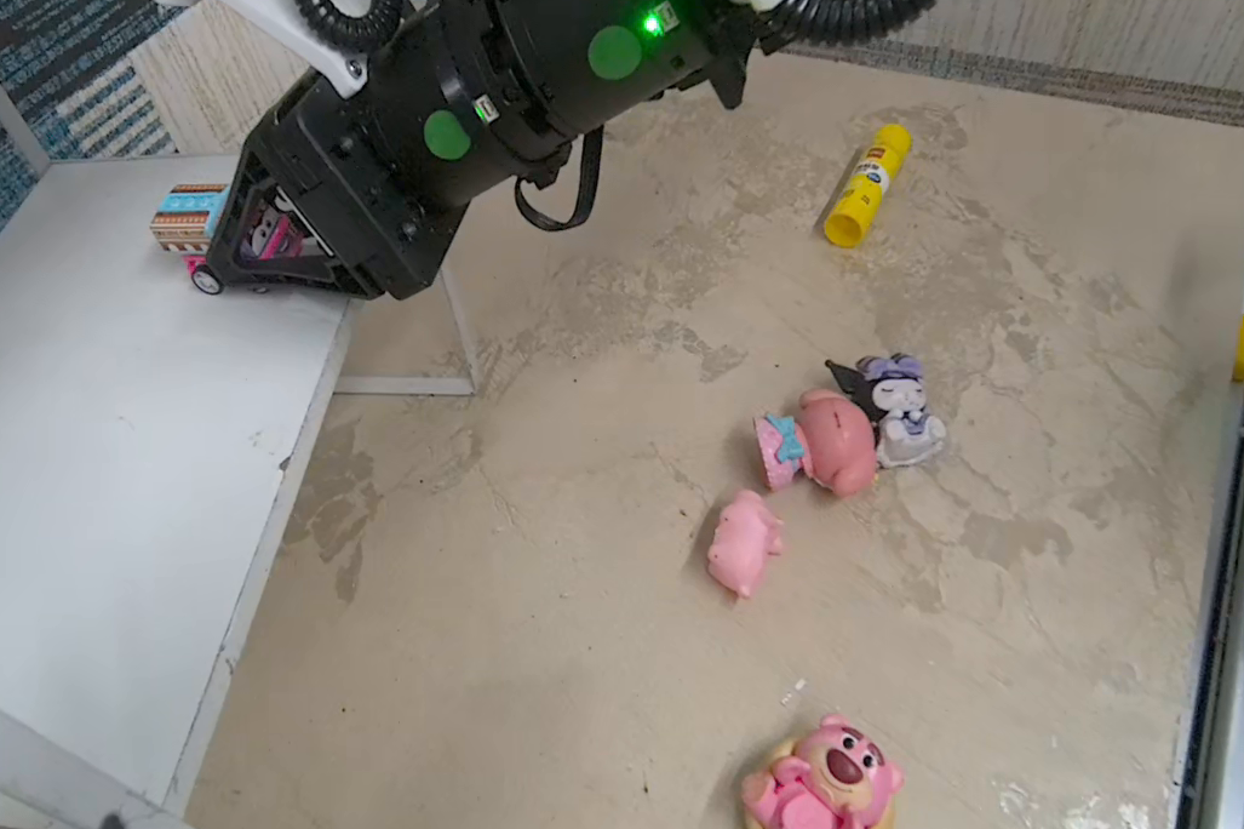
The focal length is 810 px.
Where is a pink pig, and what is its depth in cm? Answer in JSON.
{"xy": [744, 544], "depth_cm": 38.9}
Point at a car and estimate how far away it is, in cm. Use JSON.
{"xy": [189, 223], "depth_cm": 32.0}
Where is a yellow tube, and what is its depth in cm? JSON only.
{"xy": [867, 183], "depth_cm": 52.5}
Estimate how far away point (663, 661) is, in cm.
39.0
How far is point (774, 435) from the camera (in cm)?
41.6
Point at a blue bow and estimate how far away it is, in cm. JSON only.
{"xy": [819, 450], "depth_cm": 41.1}
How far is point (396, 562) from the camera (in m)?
0.445
